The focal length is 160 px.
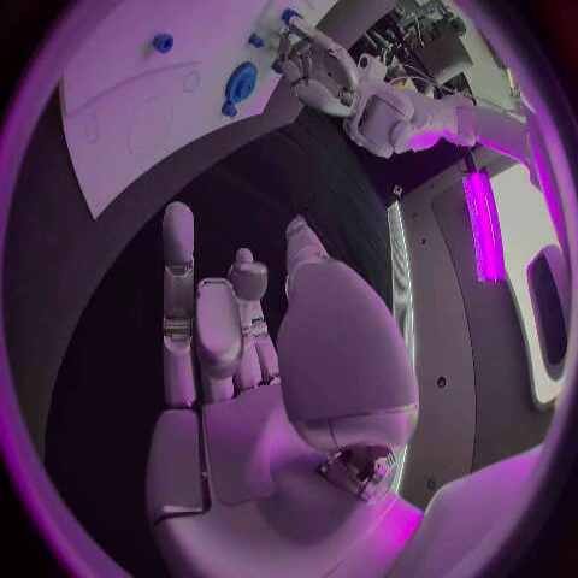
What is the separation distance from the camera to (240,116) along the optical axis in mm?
257

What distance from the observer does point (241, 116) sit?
25.9 cm

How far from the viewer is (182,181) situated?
0.255 meters

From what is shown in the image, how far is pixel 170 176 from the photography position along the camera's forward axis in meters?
0.212

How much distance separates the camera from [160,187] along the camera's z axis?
0.204m

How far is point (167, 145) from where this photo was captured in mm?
151

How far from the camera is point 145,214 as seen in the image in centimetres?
20.3
